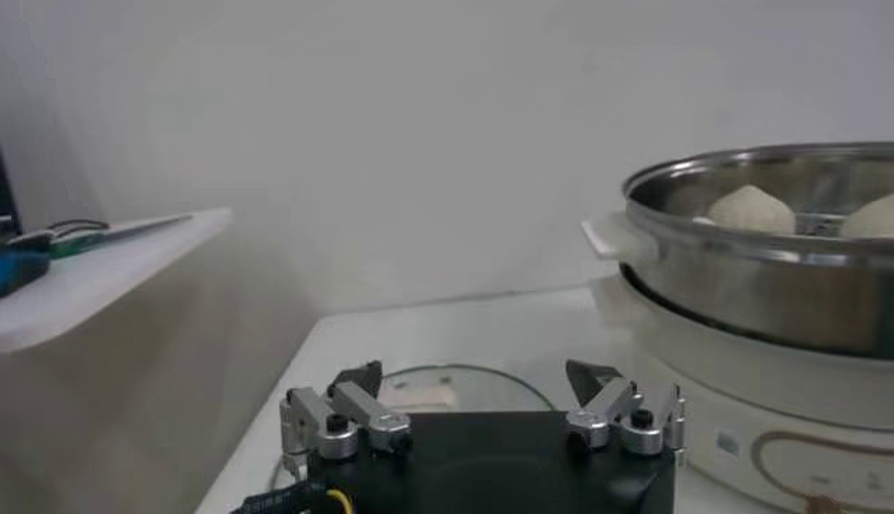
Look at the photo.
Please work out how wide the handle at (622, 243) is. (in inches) 1.7 inches
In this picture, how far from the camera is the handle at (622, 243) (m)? 0.365 meters
